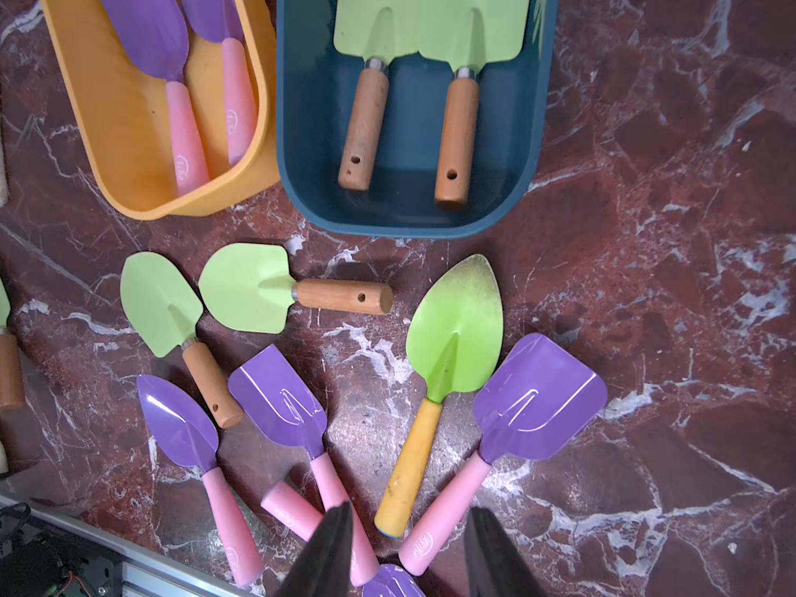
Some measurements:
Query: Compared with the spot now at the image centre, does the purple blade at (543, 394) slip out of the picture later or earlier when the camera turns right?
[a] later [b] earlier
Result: [a] later
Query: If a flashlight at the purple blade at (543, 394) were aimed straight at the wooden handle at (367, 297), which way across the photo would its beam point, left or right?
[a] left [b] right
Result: [a] left
